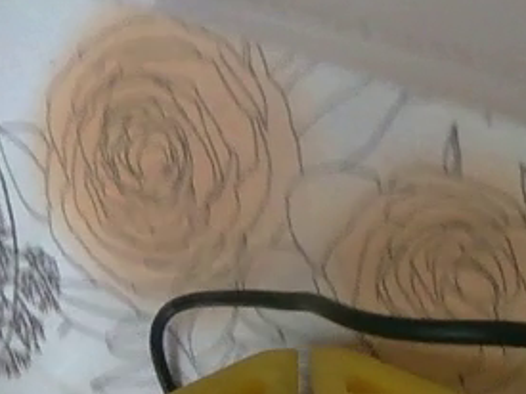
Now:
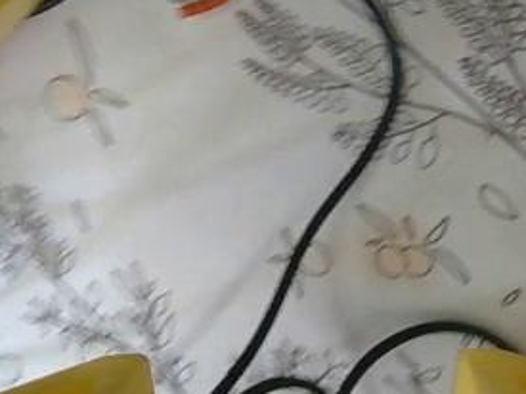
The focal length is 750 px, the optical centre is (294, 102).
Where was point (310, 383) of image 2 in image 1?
out of view
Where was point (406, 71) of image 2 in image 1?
out of view
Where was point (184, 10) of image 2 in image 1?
out of view
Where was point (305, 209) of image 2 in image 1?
out of view
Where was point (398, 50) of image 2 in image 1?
out of view
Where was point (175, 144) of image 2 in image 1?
out of view
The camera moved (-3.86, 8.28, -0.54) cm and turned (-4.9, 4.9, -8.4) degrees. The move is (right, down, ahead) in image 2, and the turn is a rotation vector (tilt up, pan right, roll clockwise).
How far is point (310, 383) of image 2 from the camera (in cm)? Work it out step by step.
Same point in image 1: out of view, so can't triangulate
Depth ≈ 12.3 cm
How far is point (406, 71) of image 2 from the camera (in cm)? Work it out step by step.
Same point in image 1: out of view, so can't triangulate
Depth ≈ 11.3 cm
